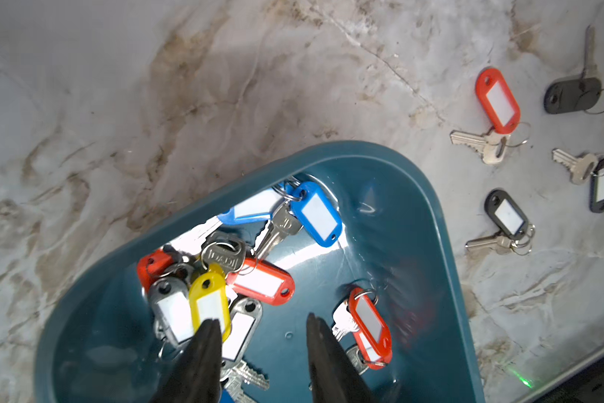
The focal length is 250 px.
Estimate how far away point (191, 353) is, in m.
0.075
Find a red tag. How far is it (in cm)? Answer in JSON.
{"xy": [493, 91], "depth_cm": 17.3}
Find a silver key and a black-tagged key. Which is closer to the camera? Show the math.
Silver key: at (285, 225), depth ~ 15.3 cm
Black-tagged key: at (503, 210), depth ~ 19.8 cm
Comparison: 15.3 < 19.8
Closer: silver key
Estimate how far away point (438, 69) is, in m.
0.163
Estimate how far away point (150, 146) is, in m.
0.134
